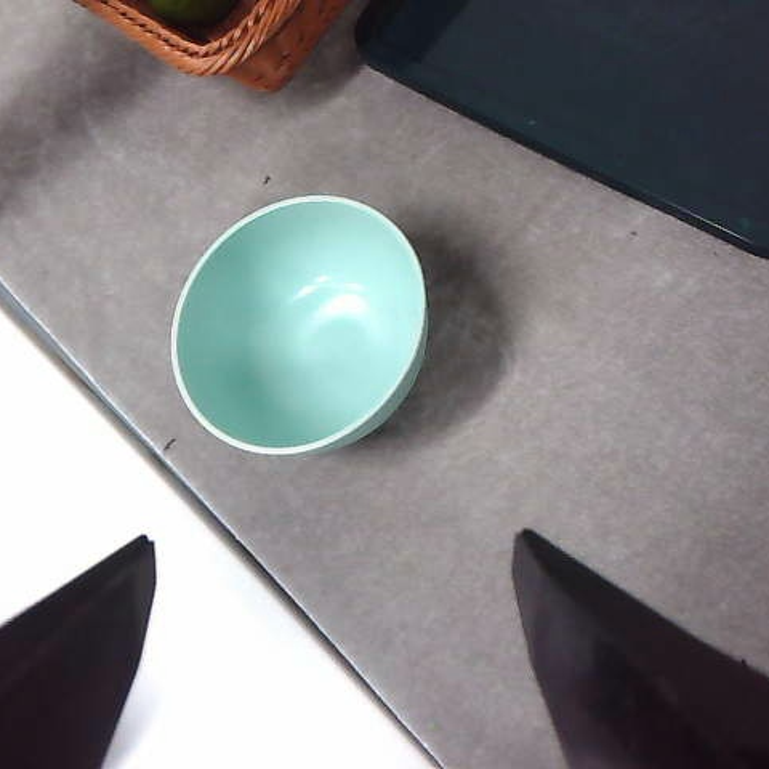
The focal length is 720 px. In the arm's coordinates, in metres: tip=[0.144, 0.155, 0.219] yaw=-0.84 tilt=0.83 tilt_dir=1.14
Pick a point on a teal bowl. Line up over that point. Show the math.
Teal bowl: at (298, 324)
Going straight down, the gripper lands at: (527, 623)
Error right in the image ≈ -0.099 m
Error up in the image ≈ 0.146 m
Image right, in the arm's axes = (cos(yaw), sin(yaw)) = (cos(-0.84), sin(-0.84)) = (0.667, -0.745)
Image up, in the arm's axes = (-sin(yaw), cos(yaw)) = (0.745, 0.667)
Move = error right × image right + error up × image up = -0.099 × (0.667, -0.745) + 0.146 × (0.745, 0.667) = (0.043, 0.171) m
New position = tip + move = (0.144, 0.155) + (0.043, 0.171) = (0.187, 0.326) m
Length of the move = √(0.043² + 0.171²) = 0.176 m
Already lined up (within 0.02 m)? 0.176 ≥ 0.02, so no
